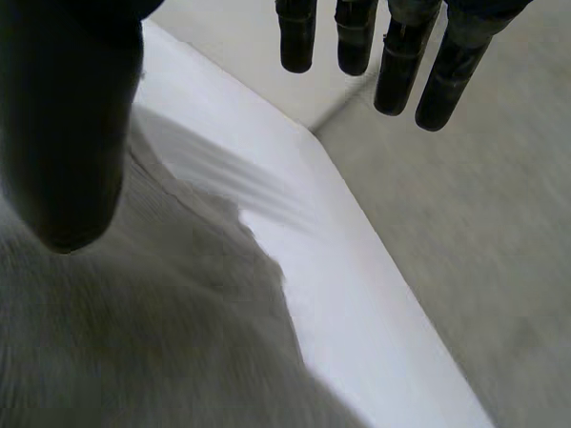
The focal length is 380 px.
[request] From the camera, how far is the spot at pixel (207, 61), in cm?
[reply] ~67.9 cm
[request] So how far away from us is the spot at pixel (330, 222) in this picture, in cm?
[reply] ~56.8 cm
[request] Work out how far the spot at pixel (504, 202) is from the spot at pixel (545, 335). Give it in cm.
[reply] ~20.1 cm
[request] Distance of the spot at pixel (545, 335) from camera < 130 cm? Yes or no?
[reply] Yes
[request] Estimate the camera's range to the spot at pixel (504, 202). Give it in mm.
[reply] ~599 mm
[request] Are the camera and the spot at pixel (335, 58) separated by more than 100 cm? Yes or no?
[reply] No
